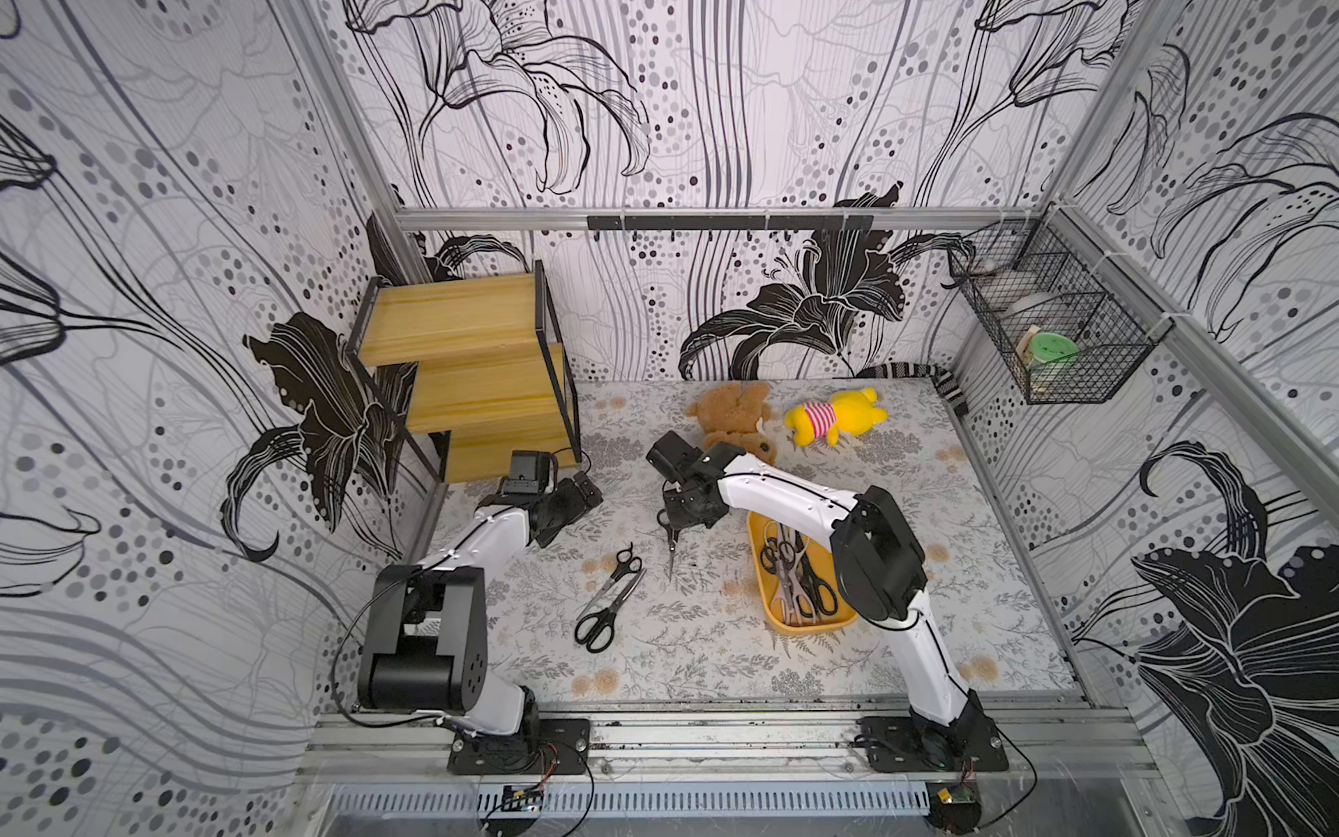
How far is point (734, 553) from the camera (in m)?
0.957
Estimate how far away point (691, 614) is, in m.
0.883
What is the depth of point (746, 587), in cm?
91.3
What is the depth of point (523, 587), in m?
0.919
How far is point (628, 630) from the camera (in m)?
0.869
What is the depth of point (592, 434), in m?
1.148
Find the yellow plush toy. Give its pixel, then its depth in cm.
(829, 425), 108.4 cm
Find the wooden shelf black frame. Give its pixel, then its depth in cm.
(492, 396), 103.1 cm
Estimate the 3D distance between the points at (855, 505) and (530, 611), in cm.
60.8
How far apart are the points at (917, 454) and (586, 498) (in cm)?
71.3
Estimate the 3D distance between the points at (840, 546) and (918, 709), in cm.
30.8
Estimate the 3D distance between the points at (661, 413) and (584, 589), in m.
0.437
